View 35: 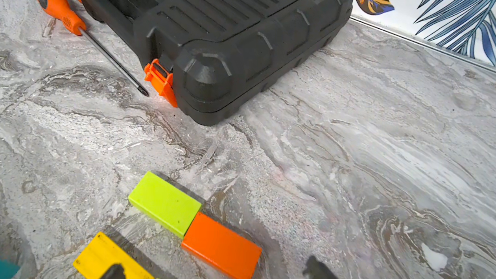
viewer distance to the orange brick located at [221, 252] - 8.4 inches.
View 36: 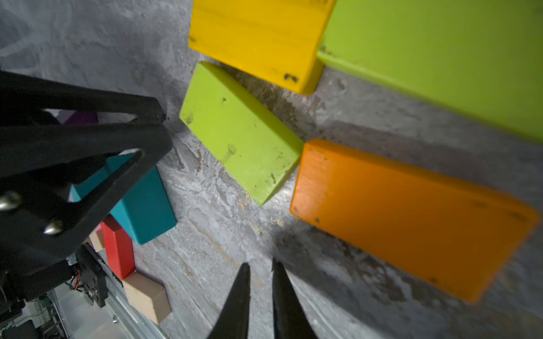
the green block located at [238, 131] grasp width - 1.2 inches.
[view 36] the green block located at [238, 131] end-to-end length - 2.4 inches.
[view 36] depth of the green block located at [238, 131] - 3.2 inches.
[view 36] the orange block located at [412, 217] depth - 2.3 inches.
